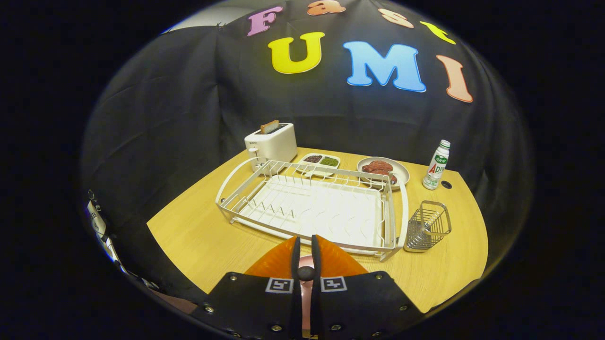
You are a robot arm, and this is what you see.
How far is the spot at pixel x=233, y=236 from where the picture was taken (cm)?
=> 33.3 cm
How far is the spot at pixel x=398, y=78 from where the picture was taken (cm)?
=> 44.2 cm
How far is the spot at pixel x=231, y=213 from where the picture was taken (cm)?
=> 33.6 cm
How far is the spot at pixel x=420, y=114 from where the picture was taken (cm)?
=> 49.4 cm
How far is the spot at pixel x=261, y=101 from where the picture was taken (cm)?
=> 75.4 cm
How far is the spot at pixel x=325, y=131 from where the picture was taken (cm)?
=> 74.2 cm
